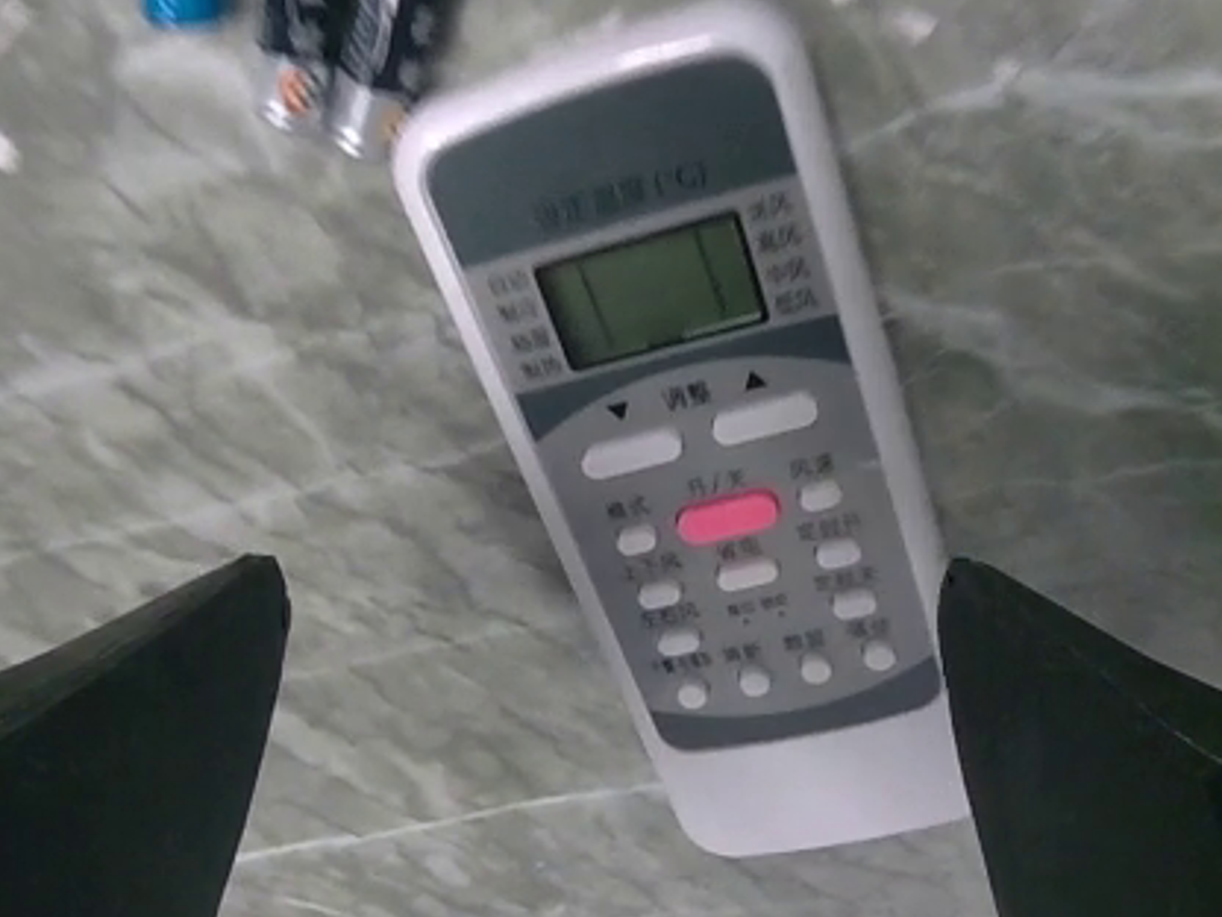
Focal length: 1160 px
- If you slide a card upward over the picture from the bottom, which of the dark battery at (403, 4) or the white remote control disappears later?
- the dark battery
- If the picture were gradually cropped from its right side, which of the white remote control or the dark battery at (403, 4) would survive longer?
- the dark battery
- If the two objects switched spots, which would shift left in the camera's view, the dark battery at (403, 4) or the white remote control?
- the white remote control
